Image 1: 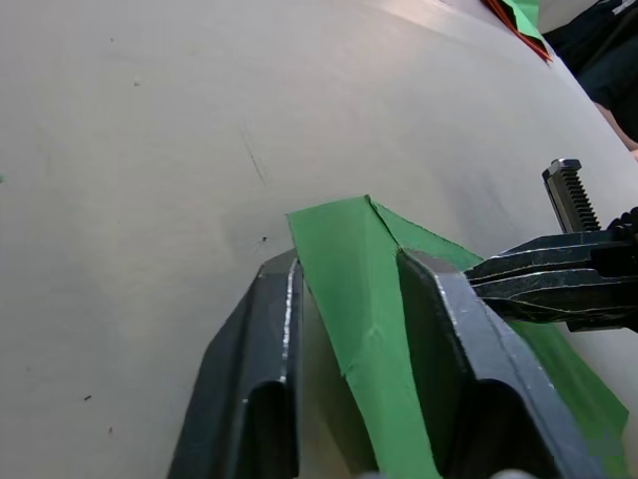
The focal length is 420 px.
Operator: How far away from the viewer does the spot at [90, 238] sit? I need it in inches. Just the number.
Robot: 4.0
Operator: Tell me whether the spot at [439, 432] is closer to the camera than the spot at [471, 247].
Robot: Yep
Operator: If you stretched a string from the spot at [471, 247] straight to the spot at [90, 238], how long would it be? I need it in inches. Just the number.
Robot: 6.3
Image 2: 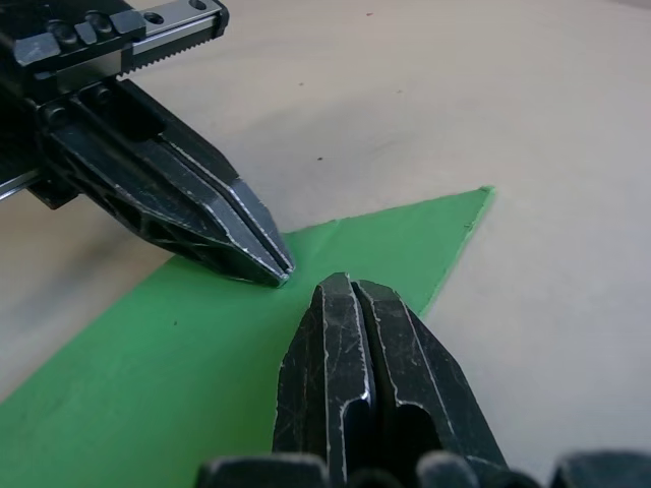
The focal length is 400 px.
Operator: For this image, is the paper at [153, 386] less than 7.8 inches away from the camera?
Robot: Yep
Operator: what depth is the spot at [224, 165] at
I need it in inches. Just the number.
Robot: 4.5
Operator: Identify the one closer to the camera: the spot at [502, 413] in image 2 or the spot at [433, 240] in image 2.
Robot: spot at [502, 413] in image 2
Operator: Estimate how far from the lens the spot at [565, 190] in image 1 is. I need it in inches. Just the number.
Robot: 8.0
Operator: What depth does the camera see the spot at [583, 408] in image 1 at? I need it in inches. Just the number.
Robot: 7.2
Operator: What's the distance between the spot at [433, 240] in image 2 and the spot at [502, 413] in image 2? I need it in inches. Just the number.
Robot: 2.0
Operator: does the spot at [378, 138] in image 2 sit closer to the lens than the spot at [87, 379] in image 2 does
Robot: Nope
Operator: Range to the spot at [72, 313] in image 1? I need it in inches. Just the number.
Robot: 3.6
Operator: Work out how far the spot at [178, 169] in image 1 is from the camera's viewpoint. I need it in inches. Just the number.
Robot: 5.0
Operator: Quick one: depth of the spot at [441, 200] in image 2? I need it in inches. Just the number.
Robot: 4.9
